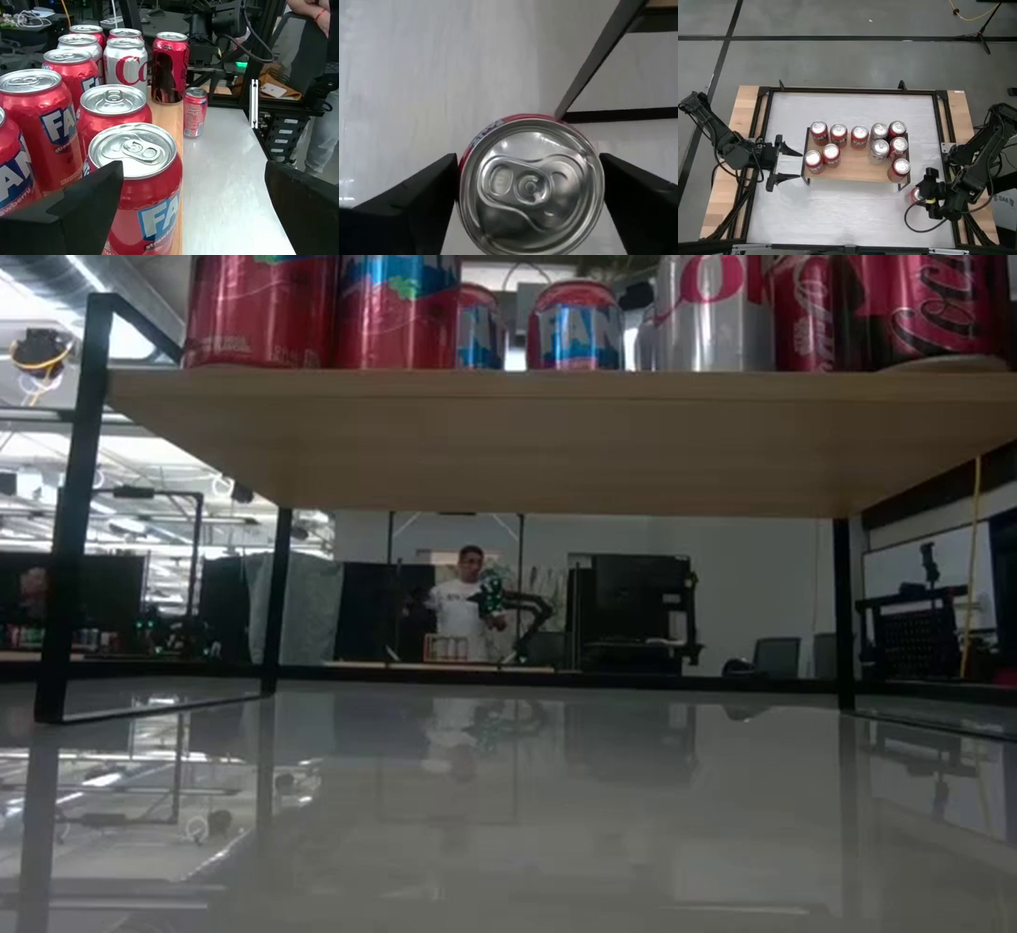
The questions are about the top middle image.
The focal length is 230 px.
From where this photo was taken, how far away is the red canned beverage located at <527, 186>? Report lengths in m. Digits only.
0.085
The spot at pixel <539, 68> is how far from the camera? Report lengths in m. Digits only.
0.222
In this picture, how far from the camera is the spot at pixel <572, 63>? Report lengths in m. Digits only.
0.221
